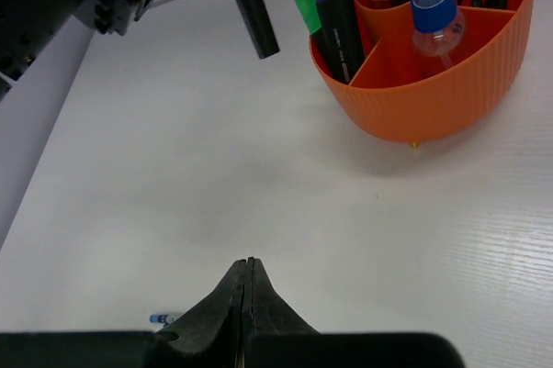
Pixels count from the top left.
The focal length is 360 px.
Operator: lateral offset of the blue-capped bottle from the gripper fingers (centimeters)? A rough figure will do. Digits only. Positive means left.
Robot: -11
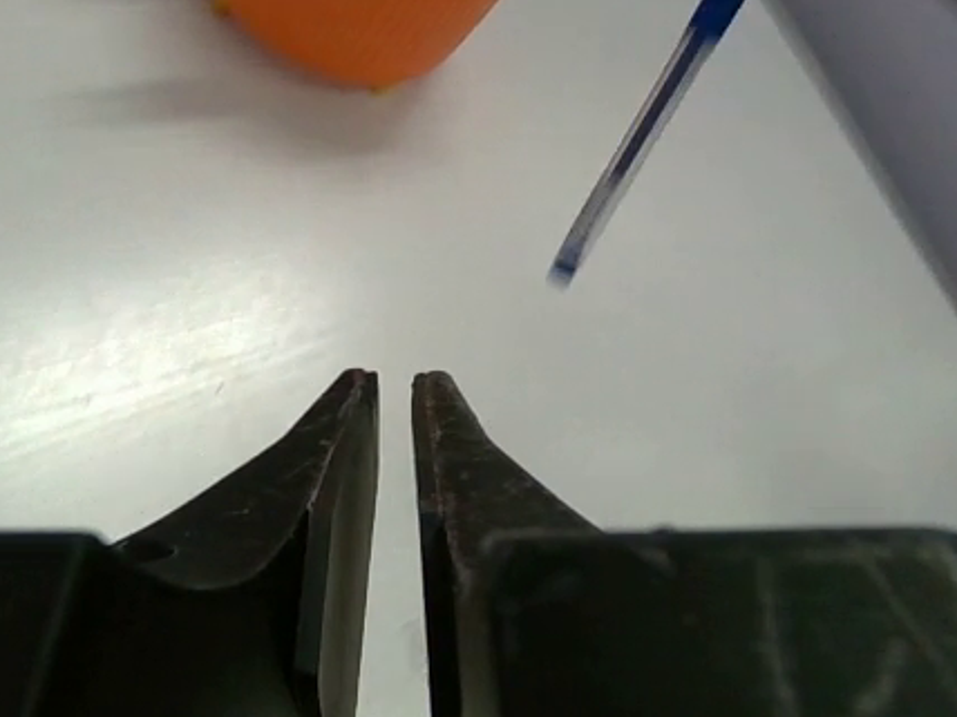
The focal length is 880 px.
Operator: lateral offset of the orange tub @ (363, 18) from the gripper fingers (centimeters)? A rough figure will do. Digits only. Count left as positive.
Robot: 2
